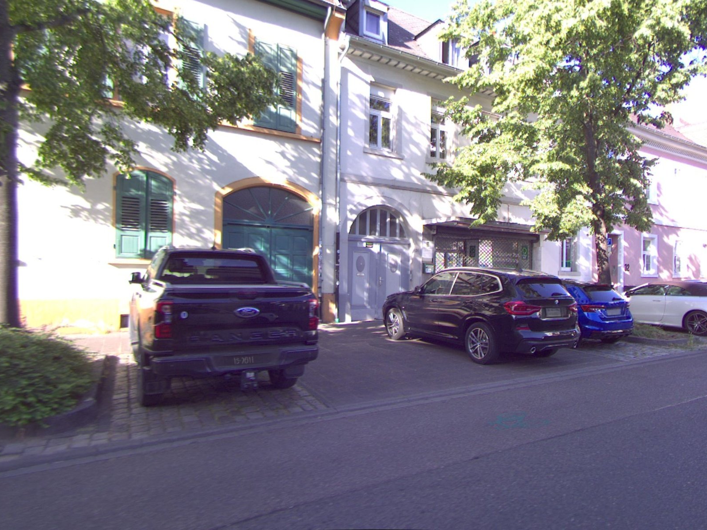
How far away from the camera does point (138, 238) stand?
10766 mm

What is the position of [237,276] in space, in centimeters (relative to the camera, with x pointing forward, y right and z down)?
(626, -162, 16)

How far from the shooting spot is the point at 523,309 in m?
7.10

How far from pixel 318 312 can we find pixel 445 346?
4.54 m

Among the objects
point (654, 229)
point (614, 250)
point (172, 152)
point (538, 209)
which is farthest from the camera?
point (654, 229)

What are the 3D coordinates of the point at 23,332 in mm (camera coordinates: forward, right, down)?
(5746, -4150, 817)

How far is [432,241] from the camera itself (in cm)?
1471

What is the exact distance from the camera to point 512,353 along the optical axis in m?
8.23

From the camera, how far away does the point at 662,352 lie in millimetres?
8498

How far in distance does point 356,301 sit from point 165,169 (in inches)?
253

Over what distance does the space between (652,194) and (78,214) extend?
2434cm

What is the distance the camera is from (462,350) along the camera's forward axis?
8558 millimetres

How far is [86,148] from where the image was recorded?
7.45m

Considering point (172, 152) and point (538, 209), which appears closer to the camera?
point (538, 209)

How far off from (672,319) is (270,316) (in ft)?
40.5

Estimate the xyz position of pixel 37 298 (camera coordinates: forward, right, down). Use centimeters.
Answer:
(985, -682, 70)

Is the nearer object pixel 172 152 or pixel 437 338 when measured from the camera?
pixel 437 338

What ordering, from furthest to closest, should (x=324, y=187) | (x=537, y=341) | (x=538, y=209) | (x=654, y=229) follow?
(x=654, y=229), (x=324, y=187), (x=538, y=209), (x=537, y=341)

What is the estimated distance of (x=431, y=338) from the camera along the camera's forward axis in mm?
9710

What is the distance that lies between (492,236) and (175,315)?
1377 cm

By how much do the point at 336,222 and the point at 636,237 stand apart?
16.3 metres

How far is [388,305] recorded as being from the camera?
10309mm

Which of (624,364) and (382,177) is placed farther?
(382,177)
